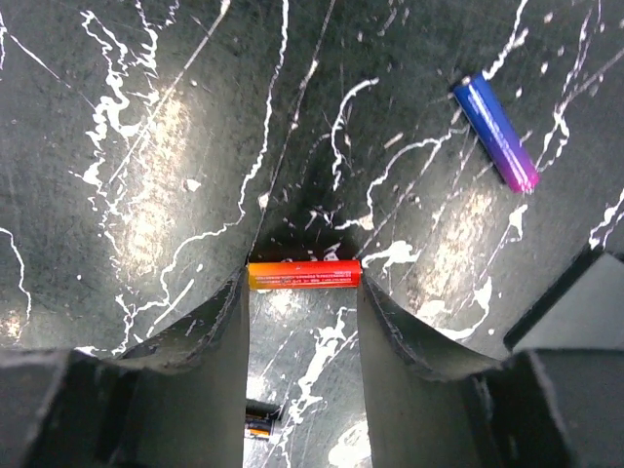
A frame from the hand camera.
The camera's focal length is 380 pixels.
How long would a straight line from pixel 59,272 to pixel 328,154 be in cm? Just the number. 11.8
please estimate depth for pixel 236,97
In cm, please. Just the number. 13.0
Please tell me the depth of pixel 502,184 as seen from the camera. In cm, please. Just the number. 14.0
